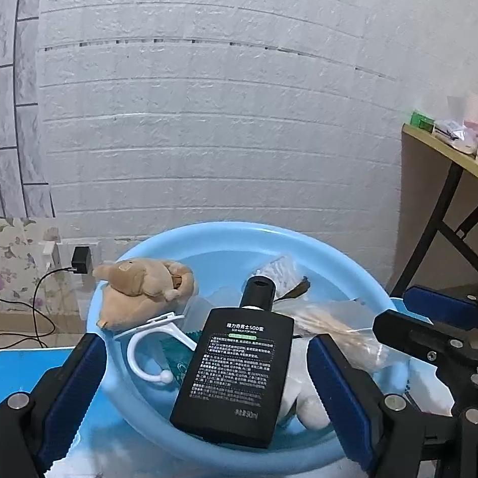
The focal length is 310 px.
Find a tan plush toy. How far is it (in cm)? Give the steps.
Position in the image: (142, 285)
Edges: (137, 257), (149, 319)
Apparent size = √((149 − 137)² + (319 − 257)²) = 63 px
True size ≈ 4.4 cm
Depth = focal length × true size ÷ apparent size = 310 × 4.4 ÷ 63 = 21.7 cm
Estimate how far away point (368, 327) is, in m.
0.20
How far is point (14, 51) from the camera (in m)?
0.45
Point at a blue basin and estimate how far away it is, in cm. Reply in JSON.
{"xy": [152, 427], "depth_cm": 14.8}
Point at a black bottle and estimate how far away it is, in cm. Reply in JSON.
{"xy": [233, 371], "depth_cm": 17.3}
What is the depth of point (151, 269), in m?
0.22
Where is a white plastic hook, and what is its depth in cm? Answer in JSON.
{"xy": [133, 353], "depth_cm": 21.2}
